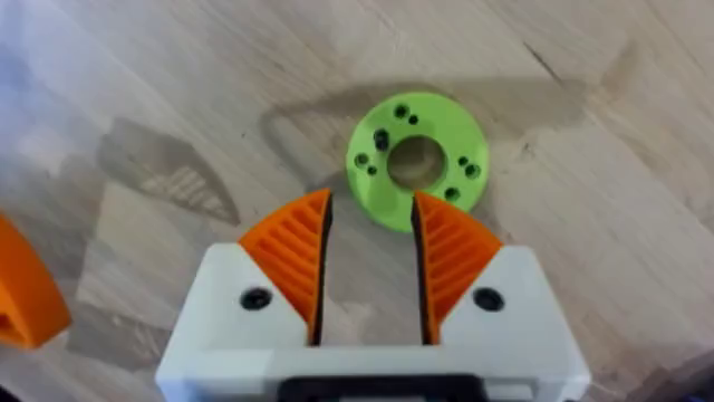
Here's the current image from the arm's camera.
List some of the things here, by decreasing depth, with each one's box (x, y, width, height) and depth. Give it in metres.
1. green ring: [346, 93, 143, 139]; 0.248 m
2. orange plastic part: [0, 216, 70, 132]; 0.129 m

